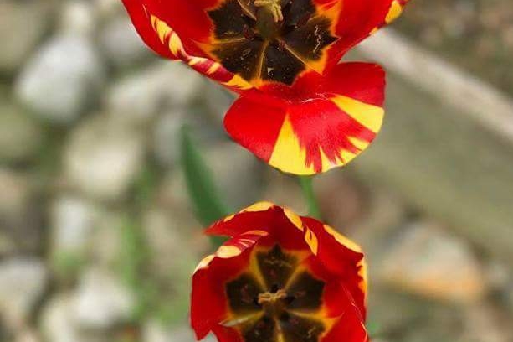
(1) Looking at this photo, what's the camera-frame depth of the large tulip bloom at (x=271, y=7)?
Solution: 446 mm
